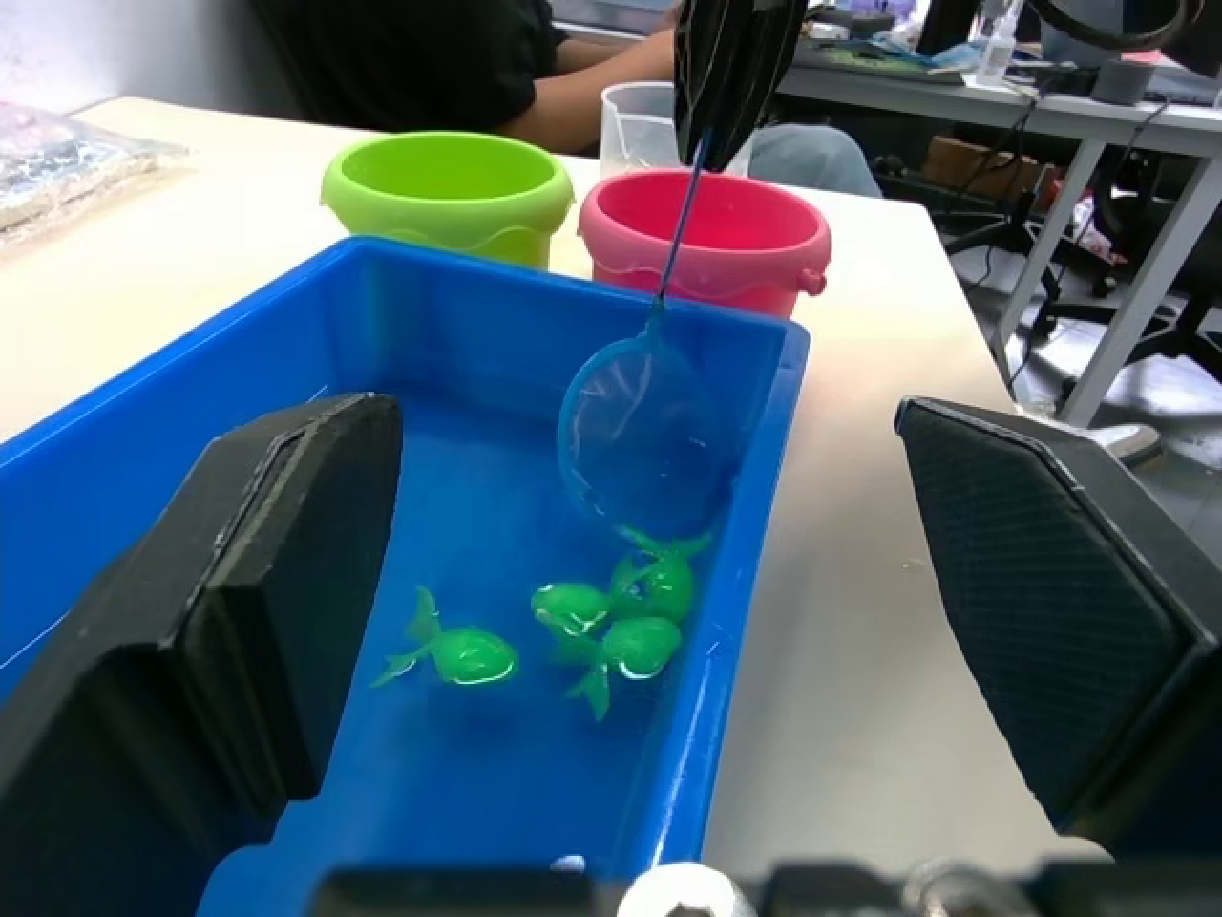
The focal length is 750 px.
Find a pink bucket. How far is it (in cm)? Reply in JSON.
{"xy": [722, 272], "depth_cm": 28.7}
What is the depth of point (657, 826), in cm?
12.5
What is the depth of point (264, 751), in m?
0.064
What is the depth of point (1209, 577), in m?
0.059
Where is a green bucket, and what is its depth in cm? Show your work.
Location: (499, 199)
Edge pixels: (329, 167), (566, 211)
Size in pixels = √((566 − 329)² + (211 − 167)²) = 241 px
Real size ≈ 10.9 cm
Depth = focal length × real size / size in pixels = 750 × 10.9 / 241 = 33.9 cm
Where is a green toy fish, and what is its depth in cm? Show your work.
Location: (655, 587)
Edge pixels: (616, 571), (694, 577)
Size in pixels = √((694 − 616)² + (577 − 571)²) = 78 px
Real size ≈ 2.6 cm
Depth = focal length × real size / size in pixels = 750 × 2.6 / 78 = 25.0 cm
